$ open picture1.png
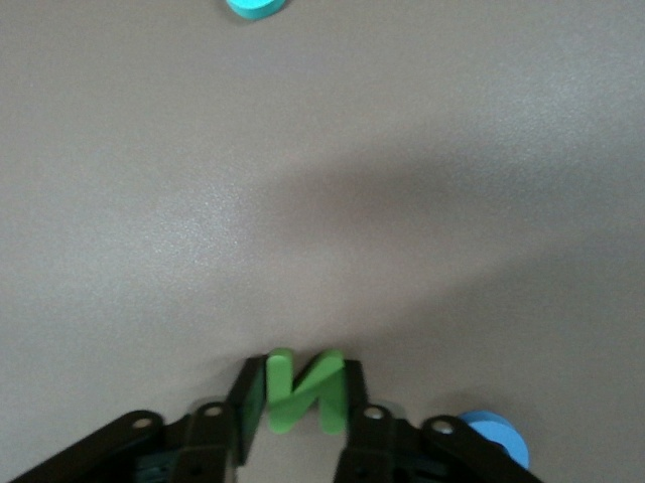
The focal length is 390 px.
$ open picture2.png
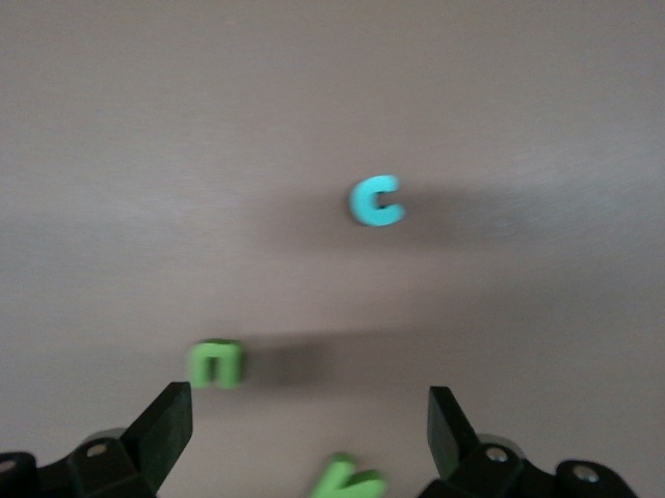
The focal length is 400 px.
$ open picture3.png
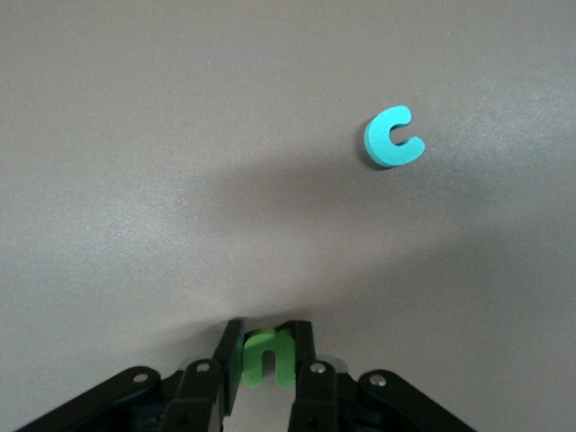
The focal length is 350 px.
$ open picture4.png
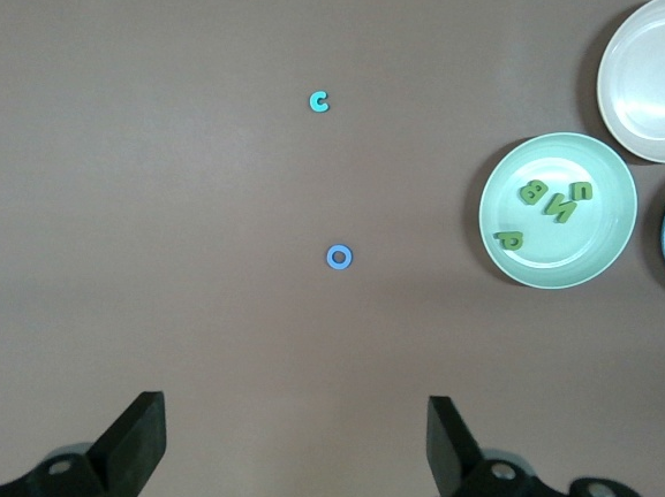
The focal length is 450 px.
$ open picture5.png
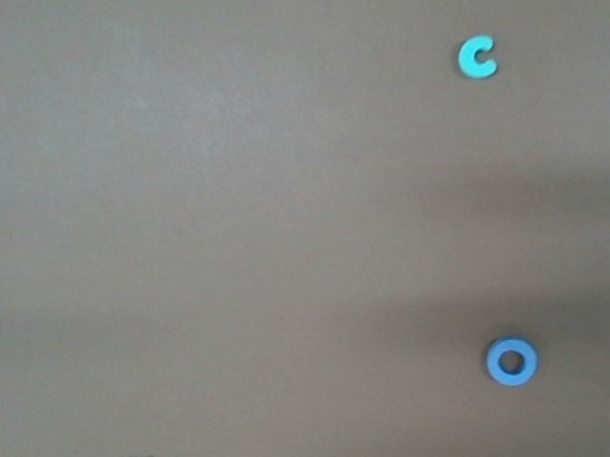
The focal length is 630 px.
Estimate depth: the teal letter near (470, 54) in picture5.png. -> 38.8 cm
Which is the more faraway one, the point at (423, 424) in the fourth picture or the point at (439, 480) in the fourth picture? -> the point at (423, 424) in the fourth picture
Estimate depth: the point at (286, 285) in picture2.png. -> 21.0 cm
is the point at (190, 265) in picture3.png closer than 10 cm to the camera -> no
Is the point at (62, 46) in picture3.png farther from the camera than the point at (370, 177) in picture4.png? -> no
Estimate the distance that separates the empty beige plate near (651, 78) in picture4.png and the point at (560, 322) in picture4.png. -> 33.1 cm
